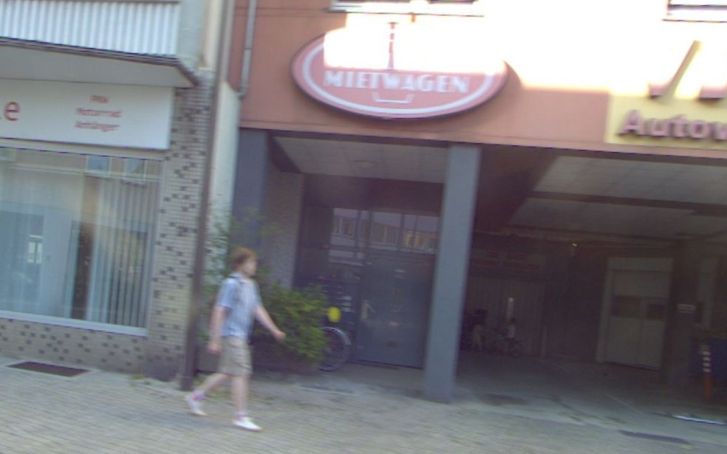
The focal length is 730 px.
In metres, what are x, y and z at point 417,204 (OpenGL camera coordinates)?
(1.01, 0.39, -14.54)

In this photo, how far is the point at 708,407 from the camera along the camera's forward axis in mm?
14334

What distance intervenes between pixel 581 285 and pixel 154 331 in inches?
701

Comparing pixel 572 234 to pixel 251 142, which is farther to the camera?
pixel 572 234

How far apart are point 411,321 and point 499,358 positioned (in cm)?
663

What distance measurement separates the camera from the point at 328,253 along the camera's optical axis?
47.8ft

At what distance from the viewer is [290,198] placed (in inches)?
565

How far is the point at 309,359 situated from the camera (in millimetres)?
11019

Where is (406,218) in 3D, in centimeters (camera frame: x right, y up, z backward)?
(80, 15, -1454)

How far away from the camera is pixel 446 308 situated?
34.2 feet

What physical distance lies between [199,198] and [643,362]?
56.0 feet

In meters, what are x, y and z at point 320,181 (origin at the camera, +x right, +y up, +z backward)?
(-0.90, 0.86, -14.76)

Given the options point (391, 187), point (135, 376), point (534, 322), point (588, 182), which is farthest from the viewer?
point (534, 322)

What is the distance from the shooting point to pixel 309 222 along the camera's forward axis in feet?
48.2

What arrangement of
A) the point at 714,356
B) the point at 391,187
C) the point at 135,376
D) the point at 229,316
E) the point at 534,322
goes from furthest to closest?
the point at 534,322 → the point at 714,356 → the point at 391,187 → the point at 135,376 → the point at 229,316

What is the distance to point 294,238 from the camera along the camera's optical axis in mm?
14330

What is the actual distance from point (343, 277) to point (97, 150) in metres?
6.07

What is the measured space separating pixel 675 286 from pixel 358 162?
10198mm

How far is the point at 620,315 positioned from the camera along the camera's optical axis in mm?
24923

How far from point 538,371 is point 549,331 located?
7344mm

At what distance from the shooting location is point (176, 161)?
9557mm

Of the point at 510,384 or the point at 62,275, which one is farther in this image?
the point at 510,384

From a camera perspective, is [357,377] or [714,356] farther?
[714,356]
